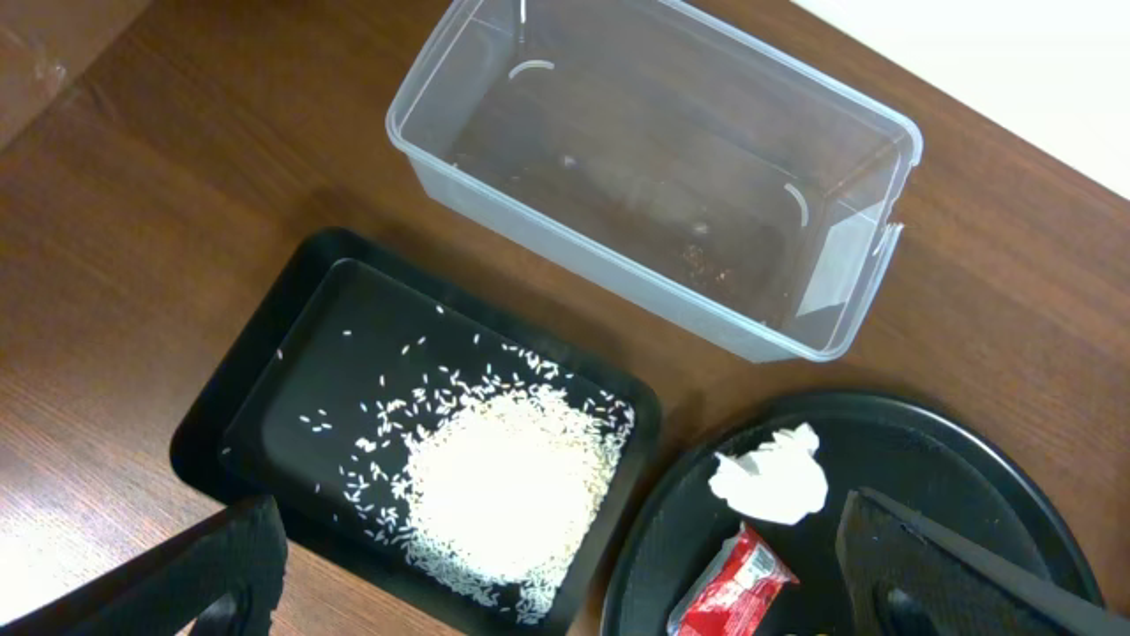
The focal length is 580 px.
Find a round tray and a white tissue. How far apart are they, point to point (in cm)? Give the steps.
Round tray: at (896, 449), depth ≈ 43.2 cm
White tissue: at (770, 483), depth ≈ 38.0 cm
Gap across the image ≈ 11.5 cm
Depth gap = 43.2 − 38.0 = 5.2 cm
Straight-line distance = √(gap across the image² + depth gap²) = √(11.5² + 5.2²) = 12.6 cm
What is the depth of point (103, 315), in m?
0.397
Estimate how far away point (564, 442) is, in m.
0.408
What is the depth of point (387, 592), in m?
0.377
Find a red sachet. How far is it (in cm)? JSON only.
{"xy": [724, 606], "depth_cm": 38.3}
